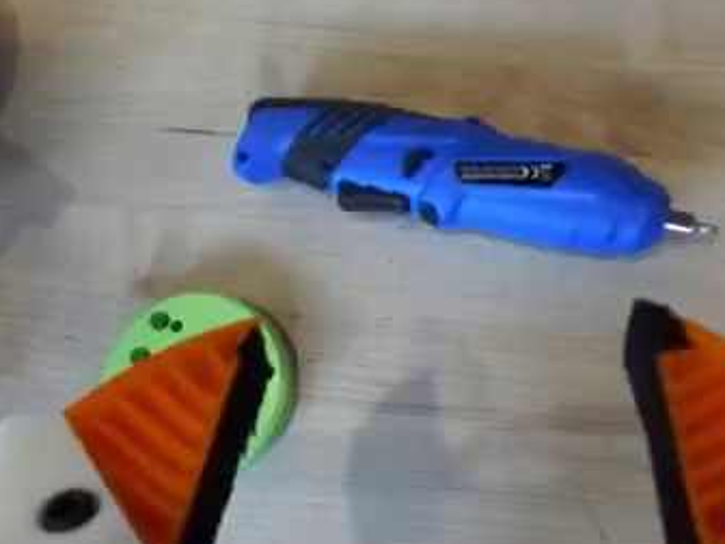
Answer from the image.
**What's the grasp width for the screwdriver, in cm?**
5.2 cm

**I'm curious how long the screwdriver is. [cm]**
22.4 cm

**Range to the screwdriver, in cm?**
36.2 cm

